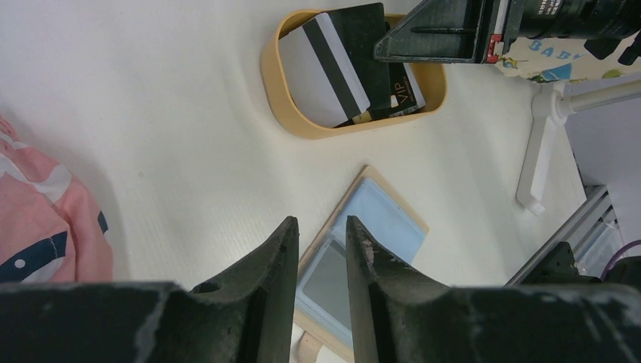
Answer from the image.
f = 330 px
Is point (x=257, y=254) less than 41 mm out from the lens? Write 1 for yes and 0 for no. 0
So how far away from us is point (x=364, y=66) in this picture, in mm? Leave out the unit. 281
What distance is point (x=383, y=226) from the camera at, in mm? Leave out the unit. 322
